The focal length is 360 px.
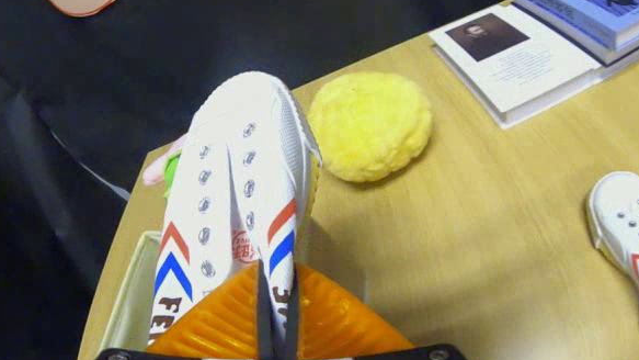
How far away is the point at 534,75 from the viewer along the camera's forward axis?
1.326 feet

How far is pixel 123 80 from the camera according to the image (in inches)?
30.28

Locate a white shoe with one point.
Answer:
(237, 190)

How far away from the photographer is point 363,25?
692 mm

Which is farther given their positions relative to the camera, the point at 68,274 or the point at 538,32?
the point at 68,274

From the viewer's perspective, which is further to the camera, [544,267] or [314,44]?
[314,44]

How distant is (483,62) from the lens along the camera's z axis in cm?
46.8

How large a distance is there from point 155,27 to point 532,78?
2.418 feet

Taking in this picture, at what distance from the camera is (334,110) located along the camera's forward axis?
0.43 m

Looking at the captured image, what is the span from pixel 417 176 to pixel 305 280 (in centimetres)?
34.1

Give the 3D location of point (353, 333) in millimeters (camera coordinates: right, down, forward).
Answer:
(11, 54, 100)

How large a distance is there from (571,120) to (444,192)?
7.80 inches

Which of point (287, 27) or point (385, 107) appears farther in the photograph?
point (287, 27)

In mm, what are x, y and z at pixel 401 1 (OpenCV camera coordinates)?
(183, -412, 647)

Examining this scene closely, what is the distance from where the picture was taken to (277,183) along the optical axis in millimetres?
148

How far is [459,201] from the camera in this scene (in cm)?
39.1

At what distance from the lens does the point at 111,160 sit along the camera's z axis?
97.3 centimetres

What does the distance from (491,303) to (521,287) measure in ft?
0.11
